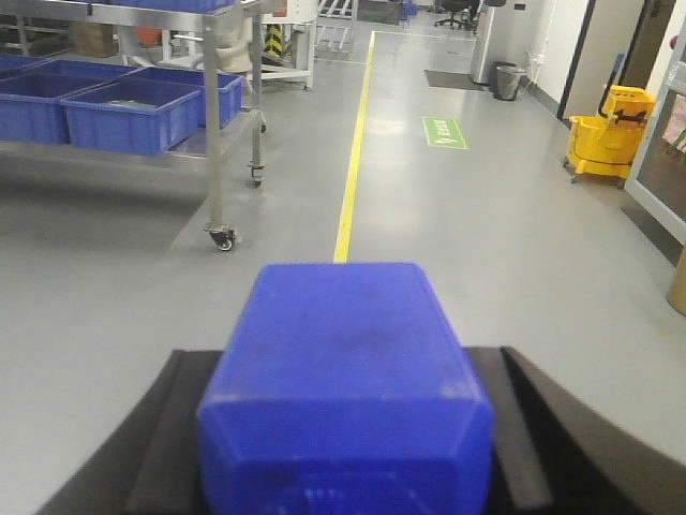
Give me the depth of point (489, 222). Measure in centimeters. 254.7 centimeters
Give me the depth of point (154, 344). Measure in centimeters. 162.4 centimeters
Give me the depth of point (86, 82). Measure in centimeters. 229.8 centimeters
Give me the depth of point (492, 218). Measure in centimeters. 260.0 centimeters
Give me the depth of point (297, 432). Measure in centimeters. 7.3 centimeters
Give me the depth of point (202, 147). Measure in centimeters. 208.6 centimeters
